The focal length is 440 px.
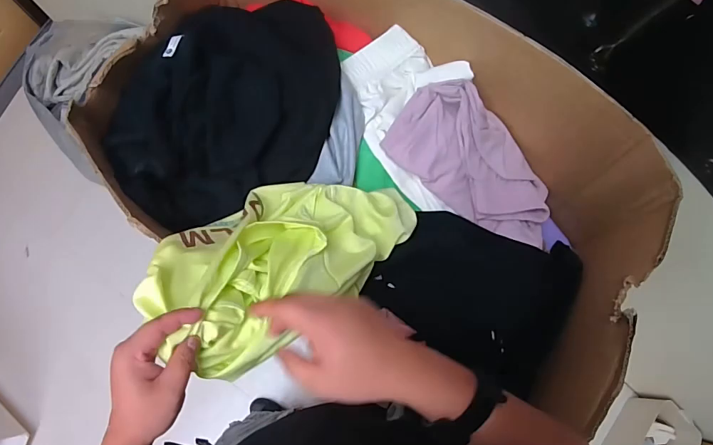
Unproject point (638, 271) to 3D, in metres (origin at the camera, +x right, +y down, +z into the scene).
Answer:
(0.378, 0.042, 0.496)

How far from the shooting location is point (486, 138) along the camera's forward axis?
65.2 centimetres

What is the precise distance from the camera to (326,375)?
0.32m

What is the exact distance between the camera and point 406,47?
2.109 ft

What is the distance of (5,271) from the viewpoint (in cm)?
135.8

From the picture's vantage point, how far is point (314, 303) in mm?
333

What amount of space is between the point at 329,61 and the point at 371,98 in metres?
0.08

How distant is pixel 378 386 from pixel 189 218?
347mm

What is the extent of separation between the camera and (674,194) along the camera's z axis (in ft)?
1.60

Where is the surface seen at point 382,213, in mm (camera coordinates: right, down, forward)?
(34, -12, 571)

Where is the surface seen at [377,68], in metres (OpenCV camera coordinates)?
(0.037, -0.236, 0.642)

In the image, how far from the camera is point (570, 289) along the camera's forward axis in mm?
666

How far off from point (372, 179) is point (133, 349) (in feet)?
1.36

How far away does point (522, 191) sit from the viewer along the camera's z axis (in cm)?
68.0

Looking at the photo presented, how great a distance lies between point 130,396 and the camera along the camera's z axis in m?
0.30
